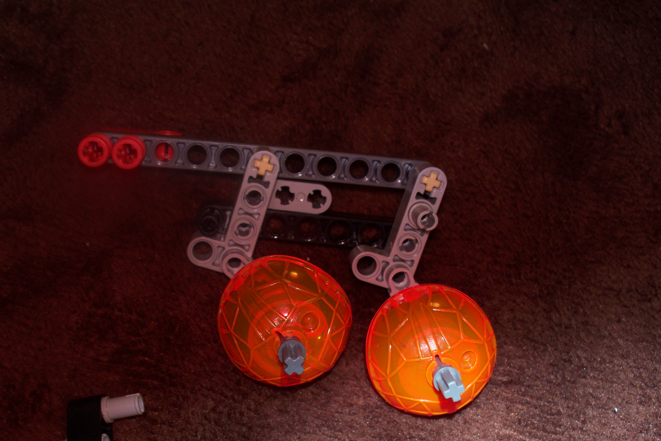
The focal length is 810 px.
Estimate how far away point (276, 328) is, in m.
0.174
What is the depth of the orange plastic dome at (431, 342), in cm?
19.2
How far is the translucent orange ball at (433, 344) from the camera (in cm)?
19.2
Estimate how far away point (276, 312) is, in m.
0.174
